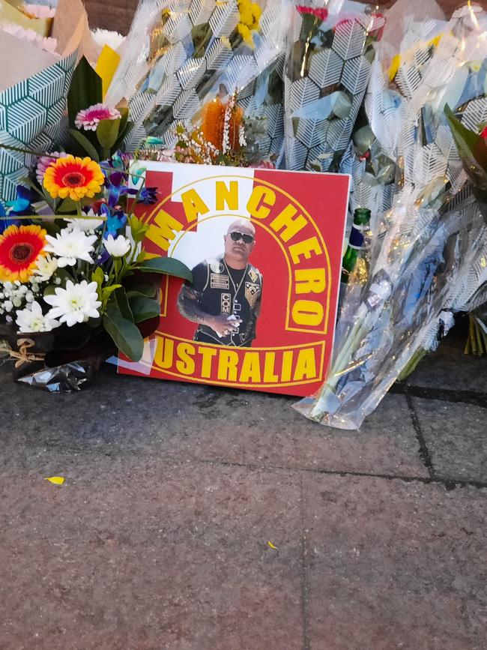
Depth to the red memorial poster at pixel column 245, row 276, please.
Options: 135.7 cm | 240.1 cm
135.7 cm
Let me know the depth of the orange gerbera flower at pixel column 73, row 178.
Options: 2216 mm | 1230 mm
1230 mm
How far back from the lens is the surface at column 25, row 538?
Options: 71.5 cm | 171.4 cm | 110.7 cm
110.7 cm
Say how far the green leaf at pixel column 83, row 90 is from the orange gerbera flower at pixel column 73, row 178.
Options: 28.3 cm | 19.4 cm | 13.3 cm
19.4 cm
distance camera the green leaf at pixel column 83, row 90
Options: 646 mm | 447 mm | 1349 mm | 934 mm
1349 mm
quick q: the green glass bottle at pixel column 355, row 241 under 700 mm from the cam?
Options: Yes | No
No
